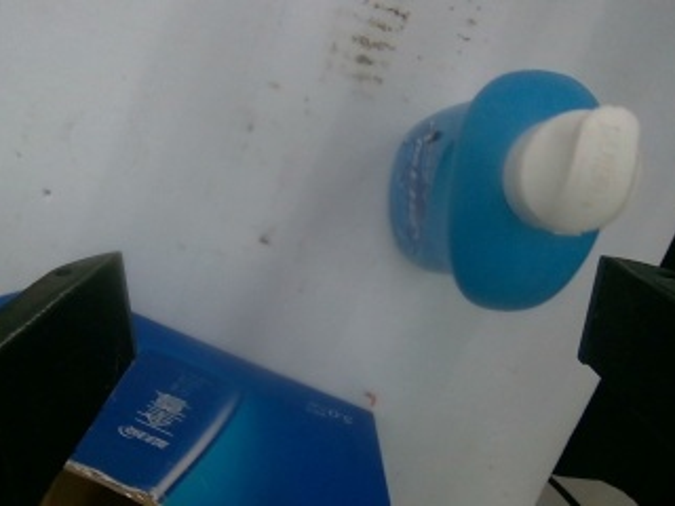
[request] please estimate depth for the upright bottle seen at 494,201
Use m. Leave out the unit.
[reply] 0.145
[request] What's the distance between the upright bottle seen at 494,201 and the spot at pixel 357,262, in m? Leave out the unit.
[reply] 0.178
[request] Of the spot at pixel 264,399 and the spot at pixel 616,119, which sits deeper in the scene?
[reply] spot at pixel 264,399
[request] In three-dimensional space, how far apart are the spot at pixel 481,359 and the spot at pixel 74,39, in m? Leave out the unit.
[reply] 0.355
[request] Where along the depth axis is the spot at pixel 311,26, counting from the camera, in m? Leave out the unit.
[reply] 0.297
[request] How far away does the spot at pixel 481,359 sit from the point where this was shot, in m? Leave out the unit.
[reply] 0.330
